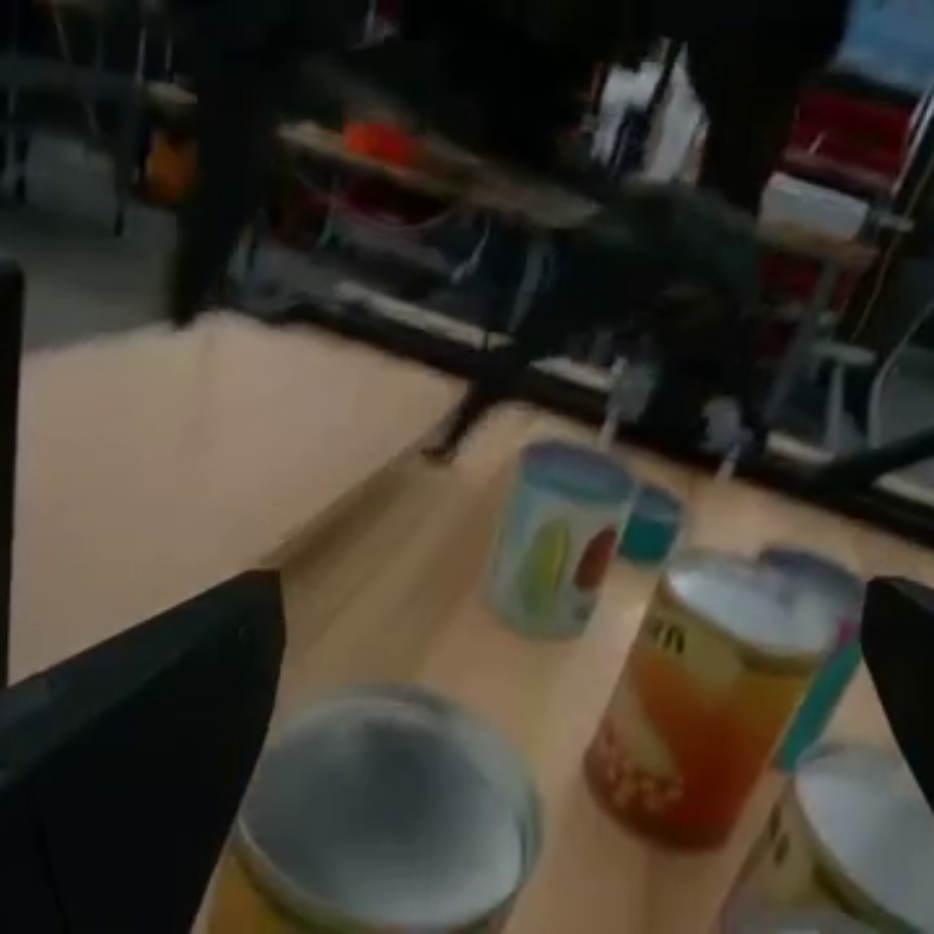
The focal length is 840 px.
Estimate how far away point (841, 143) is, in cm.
332.2
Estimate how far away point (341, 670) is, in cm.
36.3
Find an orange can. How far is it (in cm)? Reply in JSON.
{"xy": [725, 652], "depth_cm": 28.5}
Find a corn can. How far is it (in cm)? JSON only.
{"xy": [852, 860], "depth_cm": 20.2}
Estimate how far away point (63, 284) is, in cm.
298.5
